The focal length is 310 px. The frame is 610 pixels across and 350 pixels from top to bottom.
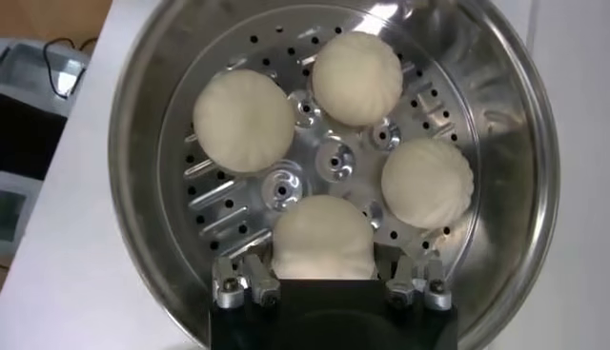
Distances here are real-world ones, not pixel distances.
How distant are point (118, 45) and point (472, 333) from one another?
47.9 centimetres

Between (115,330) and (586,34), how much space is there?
69.9cm

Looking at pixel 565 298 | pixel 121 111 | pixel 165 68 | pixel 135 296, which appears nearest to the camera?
pixel 121 111

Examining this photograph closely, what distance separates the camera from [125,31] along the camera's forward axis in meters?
0.396

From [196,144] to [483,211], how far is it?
23.6 cm

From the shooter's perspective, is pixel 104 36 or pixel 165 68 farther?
pixel 104 36

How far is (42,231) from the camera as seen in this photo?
35.3 cm

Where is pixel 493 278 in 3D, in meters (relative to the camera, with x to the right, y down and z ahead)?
(0.132, 0.073, 0.221)

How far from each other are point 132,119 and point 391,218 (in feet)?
0.687

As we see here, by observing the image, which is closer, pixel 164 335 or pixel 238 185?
pixel 238 185

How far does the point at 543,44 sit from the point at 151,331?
0.674 m

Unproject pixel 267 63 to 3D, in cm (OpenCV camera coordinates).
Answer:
(-3.6, -9.9, 27.2)

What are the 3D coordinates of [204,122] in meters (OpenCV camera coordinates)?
(-0.070, -0.037, 0.210)

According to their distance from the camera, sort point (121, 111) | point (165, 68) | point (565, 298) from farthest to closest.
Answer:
point (565, 298)
point (165, 68)
point (121, 111)

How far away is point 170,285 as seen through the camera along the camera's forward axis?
0.707ft

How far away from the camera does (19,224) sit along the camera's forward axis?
0.782 m

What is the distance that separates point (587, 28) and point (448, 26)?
316 millimetres

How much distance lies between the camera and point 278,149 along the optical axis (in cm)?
22.6

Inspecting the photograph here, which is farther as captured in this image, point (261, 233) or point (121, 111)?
point (261, 233)

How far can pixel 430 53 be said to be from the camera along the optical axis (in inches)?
11.19

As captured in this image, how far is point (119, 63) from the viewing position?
390 millimetres

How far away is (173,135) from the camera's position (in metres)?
0.242

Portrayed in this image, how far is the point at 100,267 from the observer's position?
35.8 centimetres
